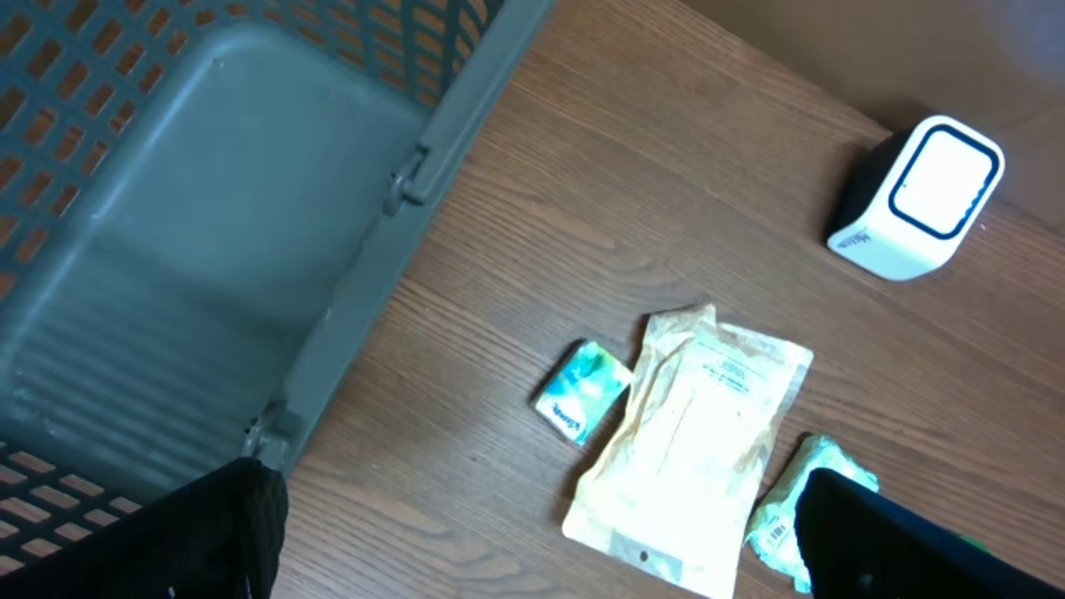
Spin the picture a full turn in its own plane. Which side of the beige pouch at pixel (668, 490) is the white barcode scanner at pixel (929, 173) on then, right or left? right
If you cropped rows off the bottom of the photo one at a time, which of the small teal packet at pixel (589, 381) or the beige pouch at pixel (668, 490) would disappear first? the beige pouch
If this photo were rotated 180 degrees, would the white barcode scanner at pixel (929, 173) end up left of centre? yes
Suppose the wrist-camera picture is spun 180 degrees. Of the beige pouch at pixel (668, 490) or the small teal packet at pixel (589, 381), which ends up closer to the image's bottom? the small teal packet
